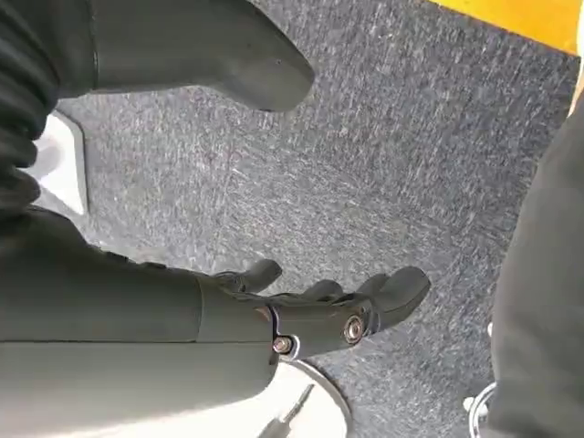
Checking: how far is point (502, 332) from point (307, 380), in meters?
0.777 meters.
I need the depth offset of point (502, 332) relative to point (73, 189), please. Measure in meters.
-0.979 meters.
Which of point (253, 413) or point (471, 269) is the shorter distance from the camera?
Point (471, 269).
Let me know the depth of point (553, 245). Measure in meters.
0.224 meters.
